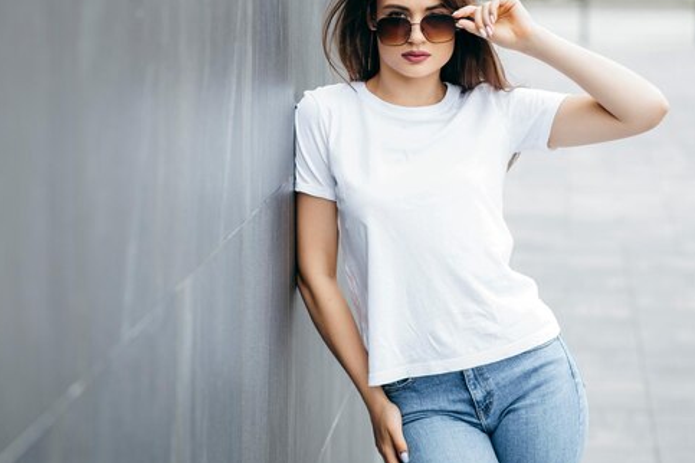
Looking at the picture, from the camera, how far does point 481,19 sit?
3.35 m

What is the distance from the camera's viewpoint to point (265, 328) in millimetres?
3375

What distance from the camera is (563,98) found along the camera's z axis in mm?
3583

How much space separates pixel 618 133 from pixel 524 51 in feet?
0.93

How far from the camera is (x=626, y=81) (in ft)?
11.4

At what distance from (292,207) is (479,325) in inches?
24.0

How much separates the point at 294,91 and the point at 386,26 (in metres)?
0.42

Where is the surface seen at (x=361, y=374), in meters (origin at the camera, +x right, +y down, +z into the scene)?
(0.03, 0.32, 3.48)

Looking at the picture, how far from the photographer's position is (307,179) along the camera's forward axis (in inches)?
141

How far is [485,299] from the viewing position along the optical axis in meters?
3.37

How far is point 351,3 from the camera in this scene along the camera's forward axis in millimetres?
3618

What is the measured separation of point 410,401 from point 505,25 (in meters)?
0.87

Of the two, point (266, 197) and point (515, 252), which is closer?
point (266, 197)

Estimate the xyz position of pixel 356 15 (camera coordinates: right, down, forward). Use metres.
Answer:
(0.02, -0.51, 3.63)

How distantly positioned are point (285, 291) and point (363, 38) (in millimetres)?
627

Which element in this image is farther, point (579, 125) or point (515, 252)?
point (515, 252)

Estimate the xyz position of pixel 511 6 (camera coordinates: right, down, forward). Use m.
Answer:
(0.36, -0.50, 3.43)

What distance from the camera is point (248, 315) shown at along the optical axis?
3.13 m

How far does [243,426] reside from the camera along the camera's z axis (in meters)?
3.15

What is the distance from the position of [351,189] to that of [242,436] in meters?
0.61
